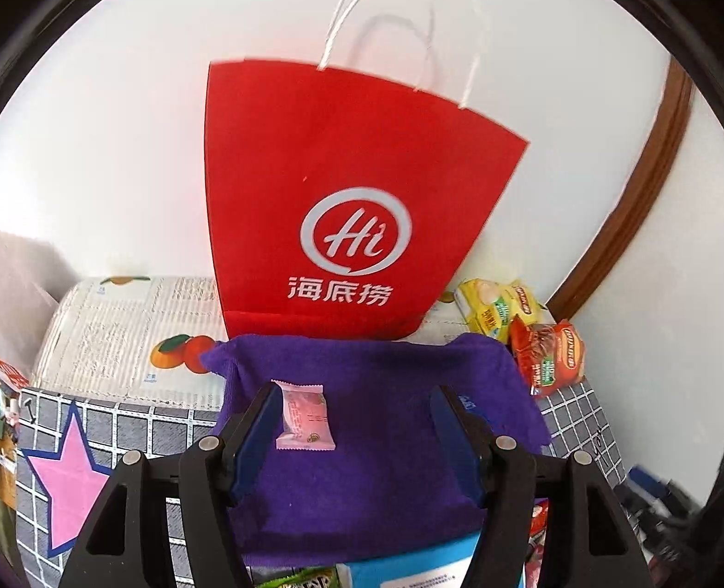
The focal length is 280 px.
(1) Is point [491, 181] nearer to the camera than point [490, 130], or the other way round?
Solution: Point [490, 130]
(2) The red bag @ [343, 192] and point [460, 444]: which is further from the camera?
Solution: The red bag @ [343, 192]
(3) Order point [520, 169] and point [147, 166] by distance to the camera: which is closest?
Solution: Point [147, 166]
